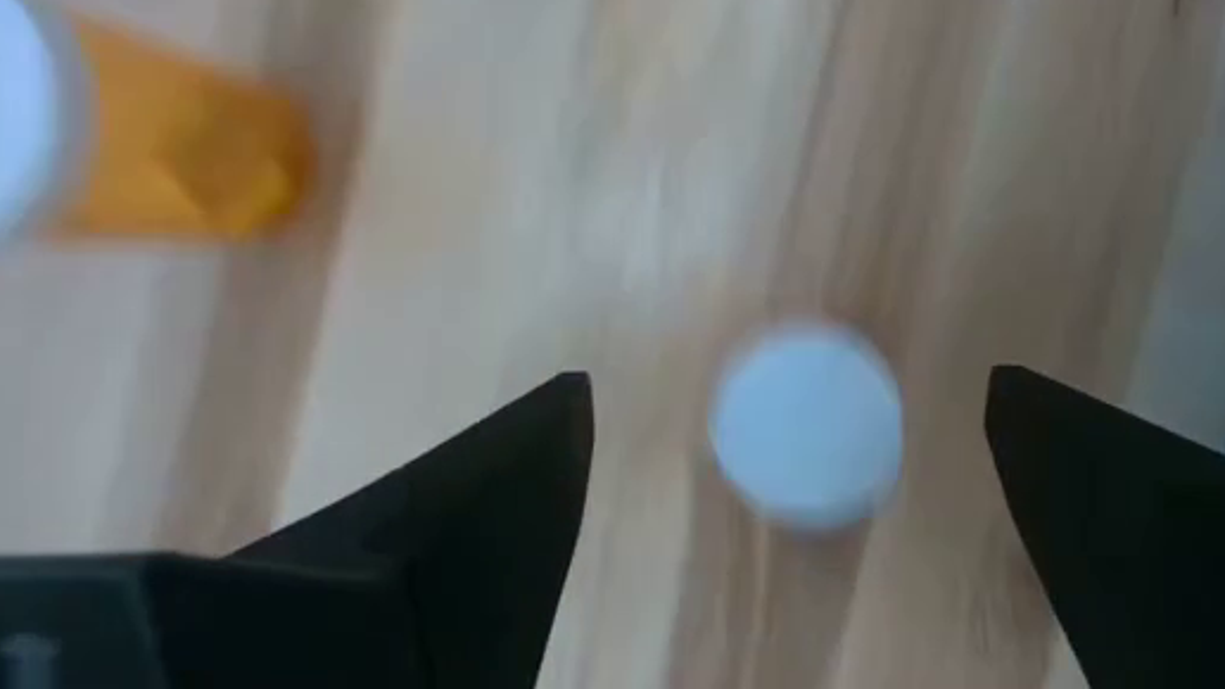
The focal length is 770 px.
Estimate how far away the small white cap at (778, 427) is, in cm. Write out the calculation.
Physical span ≈ 2.4 cm
Opposite edges: (711, 427), (900, 427)
Span in the image = 900 − 711 = 189 px
Depth = focal length × physical span / span in the image = 770 × 2.4 / 189 = 9.8 cm
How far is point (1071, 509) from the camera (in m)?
0.084
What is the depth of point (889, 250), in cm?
16.0
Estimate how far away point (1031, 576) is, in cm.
15.8
